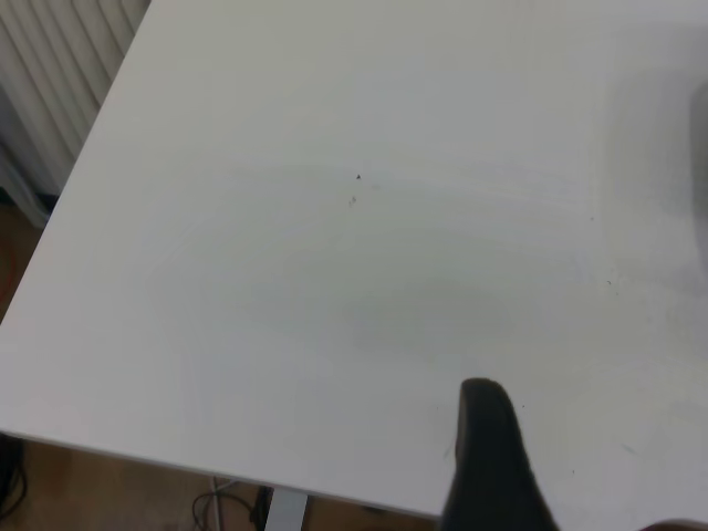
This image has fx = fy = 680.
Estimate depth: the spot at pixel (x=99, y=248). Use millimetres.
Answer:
473mm.
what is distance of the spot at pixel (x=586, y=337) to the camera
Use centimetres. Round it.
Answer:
Around 44cm.
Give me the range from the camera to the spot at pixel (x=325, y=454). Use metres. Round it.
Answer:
The camera is 0.41m from the spot at pixel (x=325, y=454).
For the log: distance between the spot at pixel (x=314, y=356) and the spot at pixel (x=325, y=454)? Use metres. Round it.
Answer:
0.06m
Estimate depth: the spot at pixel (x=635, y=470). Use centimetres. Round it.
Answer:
Roughly 40cm from the viewpoint.
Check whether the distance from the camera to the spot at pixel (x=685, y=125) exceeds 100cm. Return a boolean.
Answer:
False
